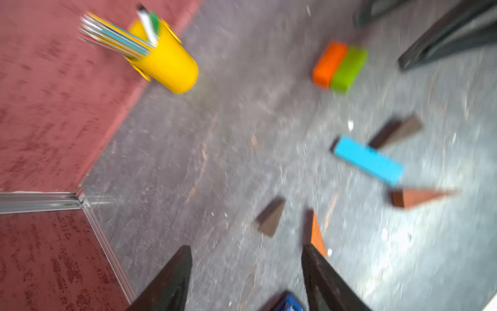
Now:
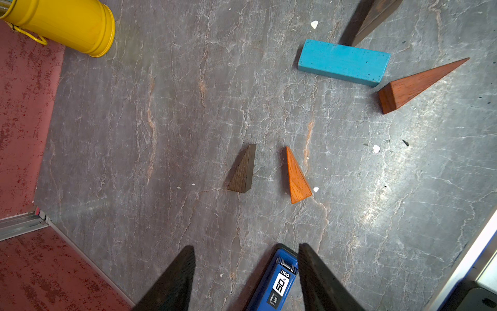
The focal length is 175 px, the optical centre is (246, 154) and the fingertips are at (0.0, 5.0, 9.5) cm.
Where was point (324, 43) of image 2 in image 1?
[356, 141]
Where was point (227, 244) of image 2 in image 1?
[242, 276]
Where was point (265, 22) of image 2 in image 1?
[313, 111]
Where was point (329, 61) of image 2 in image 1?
[358, 155]
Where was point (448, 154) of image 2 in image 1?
[443, 258]
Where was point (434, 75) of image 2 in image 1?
[436, 192]
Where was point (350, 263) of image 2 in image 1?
out of view
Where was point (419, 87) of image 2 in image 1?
[424, 197]
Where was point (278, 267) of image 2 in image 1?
[287, 309]
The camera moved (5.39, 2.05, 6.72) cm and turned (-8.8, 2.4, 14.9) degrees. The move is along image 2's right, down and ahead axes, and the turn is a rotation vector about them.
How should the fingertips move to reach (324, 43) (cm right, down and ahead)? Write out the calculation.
In image 1: (356, 141)
Lens distortion: small, but non-square pixels can throw off triangulation
Estimated depth ≈ 20.0 cm
Right of the camera ≈ 9.0 cm
Down from the camera ≈ -11.9 cm
Offset = (right, down, depth) - fingertips = (9.0, -11.9, 20.0) - (0.0, 5.0, 9.5) = (9.0, -16.9, 10.5) cm
If I closed now, would that point be between the fingertips? no
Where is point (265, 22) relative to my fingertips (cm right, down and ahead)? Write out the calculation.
In image 1: (313, 111)
Lens distortion: small, but non-square pixels can throw off triangulation
Estimated depth ≈ 23.5 cm
Right of the camera ≈ 2.5 cm
Down from the camera ≈ -16.5 cm
Offset = (right, down, depth) - fingertips = (2.5, -16.5, 23.5) - (0.0, 5.0, 9.5) = (2.5, -21.5, 14.0) cm
If I closed now, would that point be between the fingertips? no
